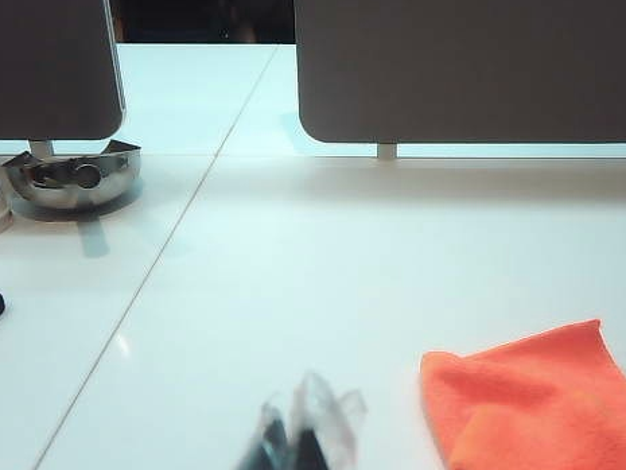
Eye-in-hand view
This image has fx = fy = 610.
How far is it from the orange cloth at 566,430 over to the metal bowl at 74,175 (cm)? Answer: 45.4
what is distance between pixel 76,365 and pixel 354,136
[cm] Answer: 40.7
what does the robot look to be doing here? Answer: Probably tabletop handling or wiping
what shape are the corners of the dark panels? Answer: Rounded
Tell me the distance between the camera and the metal bowl at 74,175. [cm] Answer: 56.5
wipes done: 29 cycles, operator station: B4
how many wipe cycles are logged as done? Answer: 29 cycles
So how far away from us is the orange cloth at 566,430 in this picture (cm)? Answer: 30.4
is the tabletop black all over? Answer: No, the tabletop is white
